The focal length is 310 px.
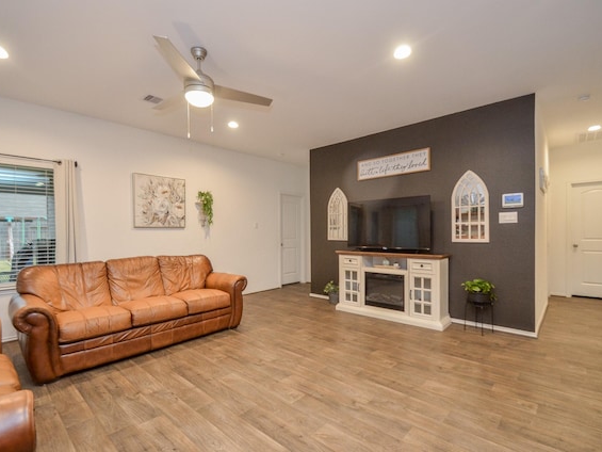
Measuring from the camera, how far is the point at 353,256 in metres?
4.75

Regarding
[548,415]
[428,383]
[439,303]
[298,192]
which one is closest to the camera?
[548,415]

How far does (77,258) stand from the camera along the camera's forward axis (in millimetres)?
3888

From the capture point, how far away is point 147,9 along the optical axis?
211cm

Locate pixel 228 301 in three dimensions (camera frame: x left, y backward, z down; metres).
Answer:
(0.92, -3.83, 0.95)

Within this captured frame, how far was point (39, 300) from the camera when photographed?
2.84m

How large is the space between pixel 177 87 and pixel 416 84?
260 cm

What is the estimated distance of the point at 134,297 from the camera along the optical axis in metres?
3.64

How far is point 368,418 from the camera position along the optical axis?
6.82 ft

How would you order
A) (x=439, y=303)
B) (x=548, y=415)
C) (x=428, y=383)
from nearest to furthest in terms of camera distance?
1. (x=548, y=415)
2. (x=428, y=383)
3. (x=439, y=303)

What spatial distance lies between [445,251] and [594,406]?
7.35 feet

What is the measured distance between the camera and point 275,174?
6.73 meters

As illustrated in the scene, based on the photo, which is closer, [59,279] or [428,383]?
[428,383]

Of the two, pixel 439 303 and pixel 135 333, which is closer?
pixel 135 333

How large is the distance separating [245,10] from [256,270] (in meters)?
4.81

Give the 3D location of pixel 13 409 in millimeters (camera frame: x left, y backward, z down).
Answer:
(1164, -1194, 743)

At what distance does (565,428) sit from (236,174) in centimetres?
544

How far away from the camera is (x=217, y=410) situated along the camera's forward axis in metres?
2.15

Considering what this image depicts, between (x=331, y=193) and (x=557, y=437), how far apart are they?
14.0 feet

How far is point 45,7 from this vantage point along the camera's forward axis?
2.07m

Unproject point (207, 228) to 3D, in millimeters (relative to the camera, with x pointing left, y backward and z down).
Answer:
(1698, -5444, 48)

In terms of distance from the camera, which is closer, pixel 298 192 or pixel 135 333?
pixel 135 333

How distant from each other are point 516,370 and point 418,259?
1.59 meters
